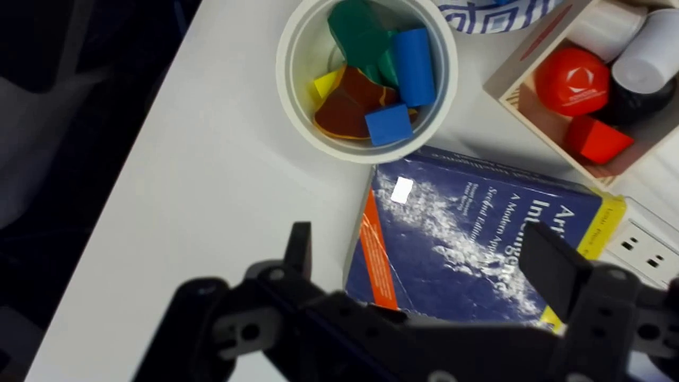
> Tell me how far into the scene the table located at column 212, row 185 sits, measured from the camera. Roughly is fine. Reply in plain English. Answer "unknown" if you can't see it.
Around 45 cm.
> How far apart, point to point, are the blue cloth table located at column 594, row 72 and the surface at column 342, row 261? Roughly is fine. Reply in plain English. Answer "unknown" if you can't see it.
unknown
